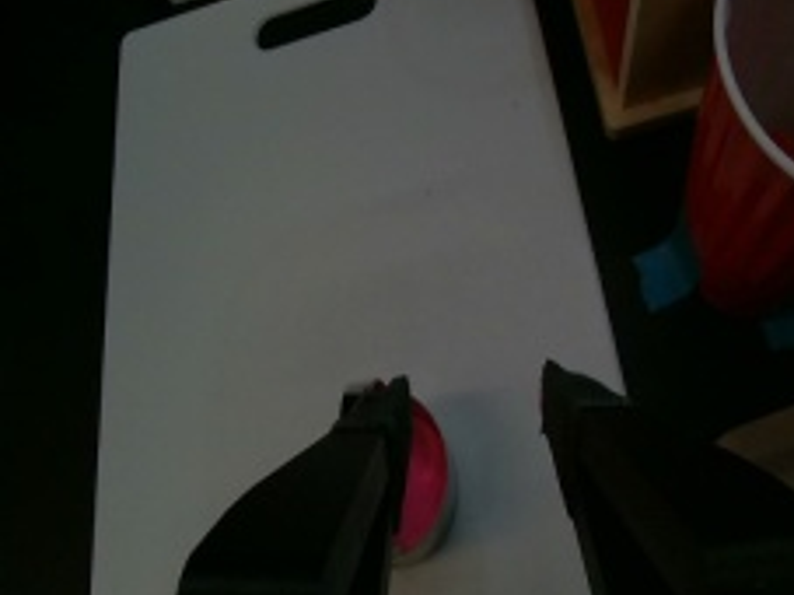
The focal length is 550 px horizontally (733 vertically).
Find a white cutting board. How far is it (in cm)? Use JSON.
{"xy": [390, 190], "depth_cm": 30.3}
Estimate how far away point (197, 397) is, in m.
0.285
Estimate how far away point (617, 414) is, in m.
0.111
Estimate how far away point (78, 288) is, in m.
0.318
